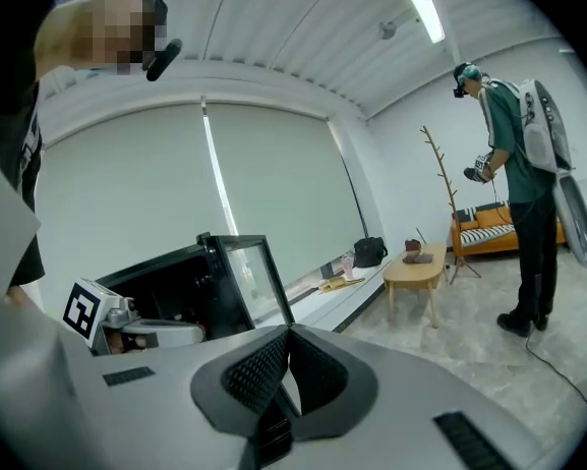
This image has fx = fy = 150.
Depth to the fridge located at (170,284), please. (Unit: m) About 0.394 metres
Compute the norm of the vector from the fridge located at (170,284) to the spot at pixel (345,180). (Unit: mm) About 2129 millimetres
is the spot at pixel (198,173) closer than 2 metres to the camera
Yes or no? Yes
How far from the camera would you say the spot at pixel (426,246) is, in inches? About 54.7 inches
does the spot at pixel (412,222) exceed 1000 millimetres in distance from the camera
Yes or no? Yes
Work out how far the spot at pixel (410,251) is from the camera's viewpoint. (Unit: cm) About 145.5 centimetres
